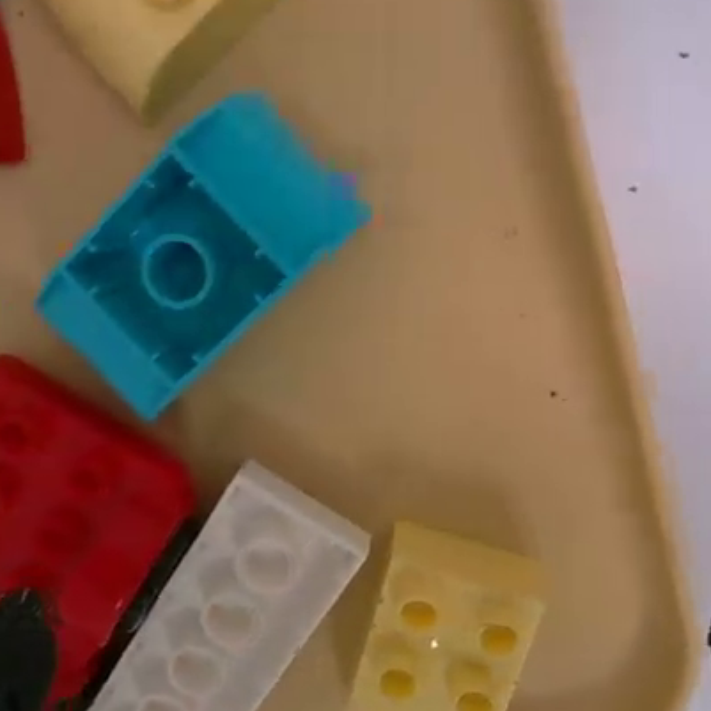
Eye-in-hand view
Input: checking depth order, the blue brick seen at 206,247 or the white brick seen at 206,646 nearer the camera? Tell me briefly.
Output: The blue brick, by the look of it.
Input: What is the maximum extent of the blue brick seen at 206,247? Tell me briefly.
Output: Looks like 58 mm.
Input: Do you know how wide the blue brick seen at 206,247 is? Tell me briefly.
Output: 32 mm or so.
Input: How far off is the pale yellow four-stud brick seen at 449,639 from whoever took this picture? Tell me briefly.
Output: About 142 mm.
